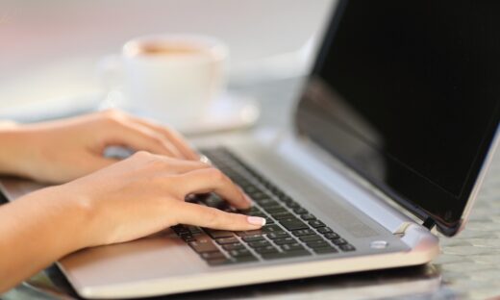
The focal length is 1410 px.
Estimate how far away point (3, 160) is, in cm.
118.4
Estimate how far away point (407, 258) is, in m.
1.000
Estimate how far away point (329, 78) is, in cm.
128.6
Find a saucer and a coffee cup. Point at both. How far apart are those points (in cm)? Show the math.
Saucer: pixel (213, 115), depth ≈ 137.8 cm
Coffee cup: pixel (172, 76), depth ≈ 134.7 cm
Difference across the image ≈ 5.4 cm
Depth difference = 137.8 − 134.7 = 3.1 cm
Total distance = √(difference across the image² + depth difference²) = √(5.4² + 3.1²) = 6.2 cm
